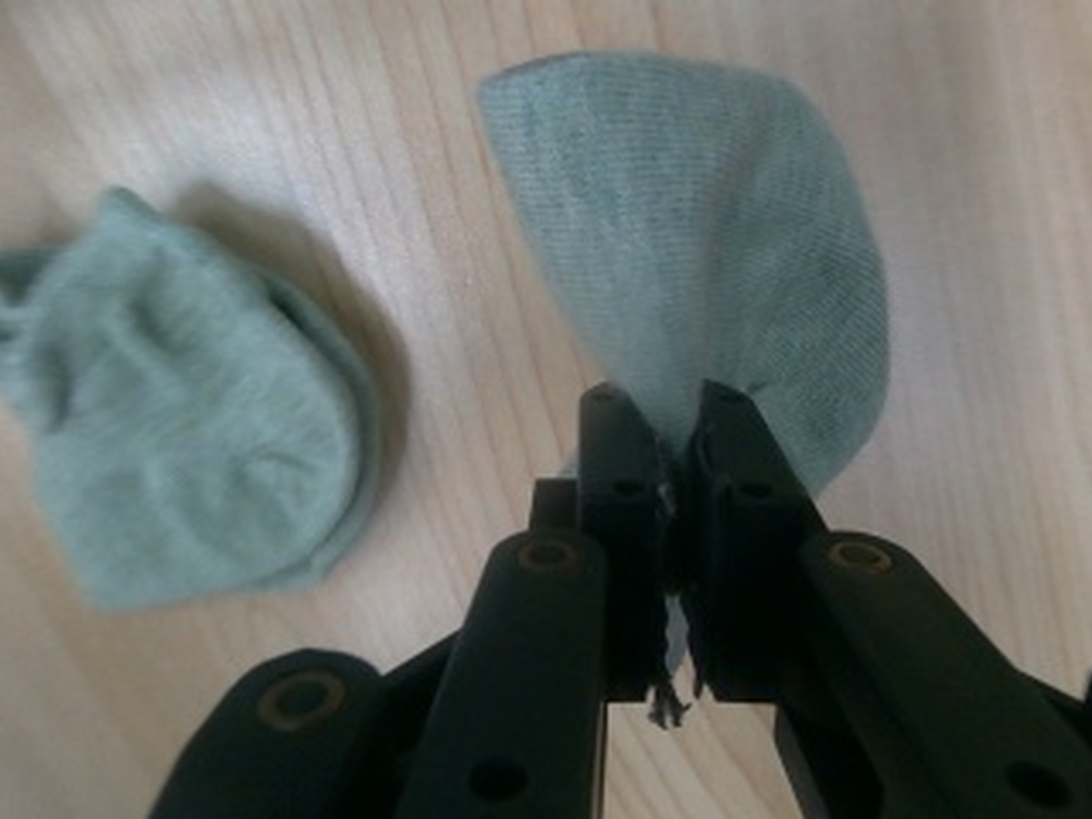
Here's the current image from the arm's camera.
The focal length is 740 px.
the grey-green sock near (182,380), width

6.2 cm

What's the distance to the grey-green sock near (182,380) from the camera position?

14.3 cm

